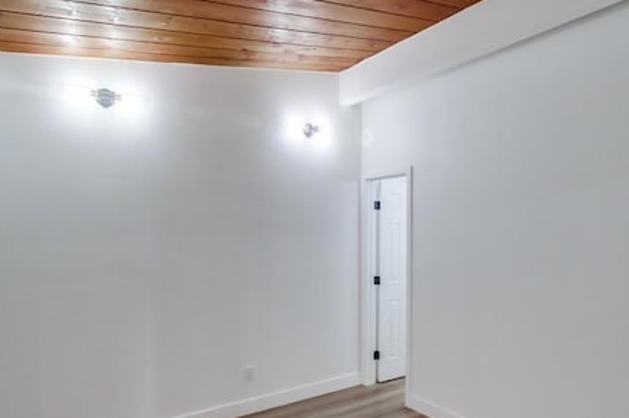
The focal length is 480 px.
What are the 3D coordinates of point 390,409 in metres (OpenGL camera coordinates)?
(0.62, -1.64, -3.73)

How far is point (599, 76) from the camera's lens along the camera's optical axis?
8.02ft

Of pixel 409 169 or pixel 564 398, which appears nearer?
pixel 564 398

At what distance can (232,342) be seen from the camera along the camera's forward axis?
3775 mm

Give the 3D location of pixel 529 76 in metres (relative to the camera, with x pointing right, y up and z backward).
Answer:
(1.31, 0.80, -2.84)

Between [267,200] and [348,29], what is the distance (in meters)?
1.44

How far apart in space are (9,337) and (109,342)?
55 cm

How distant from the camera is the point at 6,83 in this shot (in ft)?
10.6

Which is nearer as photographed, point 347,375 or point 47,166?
point 47,166

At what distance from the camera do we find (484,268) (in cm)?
311

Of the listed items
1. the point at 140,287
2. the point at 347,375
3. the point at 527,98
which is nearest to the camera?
the point at 527,98

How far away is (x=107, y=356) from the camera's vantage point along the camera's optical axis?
3.38 meters

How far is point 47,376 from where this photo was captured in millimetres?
3202

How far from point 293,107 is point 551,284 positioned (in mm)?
2484

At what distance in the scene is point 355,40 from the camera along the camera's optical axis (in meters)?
3.49

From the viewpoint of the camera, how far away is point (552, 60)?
270 cm

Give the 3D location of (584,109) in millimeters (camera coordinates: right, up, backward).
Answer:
(1481, 545, -2511)

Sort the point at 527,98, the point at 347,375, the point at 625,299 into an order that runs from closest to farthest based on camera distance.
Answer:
the point at 625,299
the point at 527,98
the point at 347,375

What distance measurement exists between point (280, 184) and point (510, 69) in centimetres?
196

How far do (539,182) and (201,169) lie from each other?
2.39 metres

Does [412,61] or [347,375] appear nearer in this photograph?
[412,61]

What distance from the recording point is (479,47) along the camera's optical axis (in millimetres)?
2967

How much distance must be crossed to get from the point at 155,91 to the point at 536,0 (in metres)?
2.56
